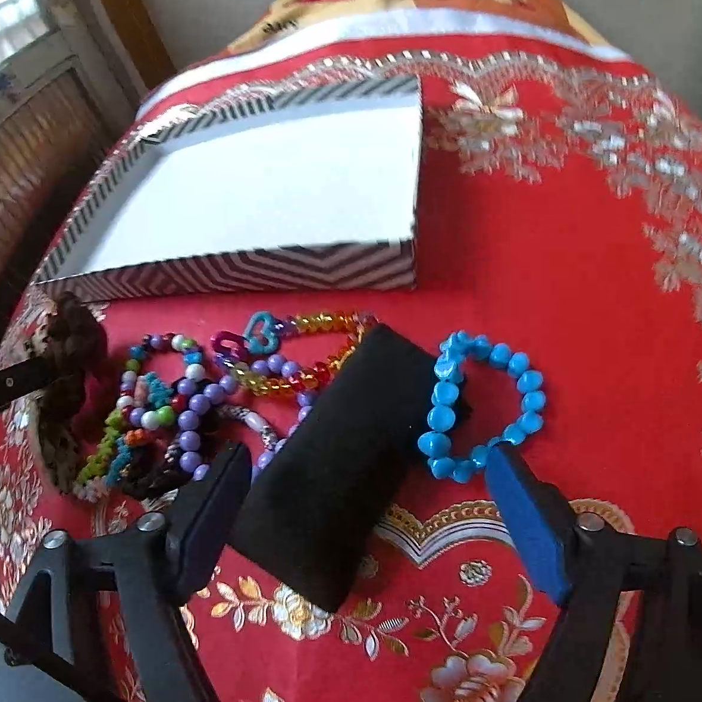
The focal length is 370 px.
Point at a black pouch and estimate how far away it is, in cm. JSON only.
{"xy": [310, 512], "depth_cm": 11.8}
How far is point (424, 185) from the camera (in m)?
0.23
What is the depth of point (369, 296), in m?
0.19
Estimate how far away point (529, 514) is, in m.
0.08
